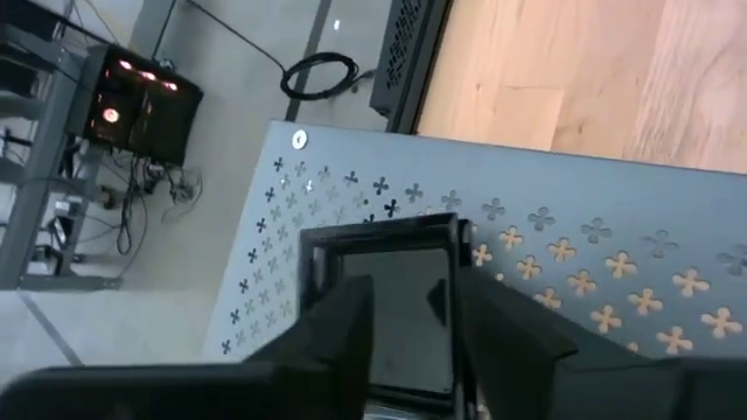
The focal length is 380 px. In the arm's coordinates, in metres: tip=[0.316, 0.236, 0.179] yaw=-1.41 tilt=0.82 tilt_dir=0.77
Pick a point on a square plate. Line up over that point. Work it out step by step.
Square plate: pixel (391, 308)
Spot straight below the gripper: (434, 284)
Gap right in the picture ≈ -0.015 m
Gap up in the picture ≈ -0.008 m
Picture right, in the arm's axes = (cos(yaw), sin(yaw)) = (cos(-1.41), sin(-1.41)) = (0.160, -0.987)
Picture up, in the arm's axes = (-sin(yaw), cos(yaw)) = (0.987, 0.160)
Move = gap right · picture right + gap up · picture up = -0.015 · (0.160, -0.987) + (-0.008) · (0.987, 0.160) = (-0.010, 0.014) m
Goal = tip + move = (0.316, 0.236) + (-0.010, 0.014) = (0.306, 0.250) m
Distance to move = √((-0.010)² + 0.014²) = 0.017 m
Lined up already (within 0.02 m)? 0.017 < 0.02, so yes
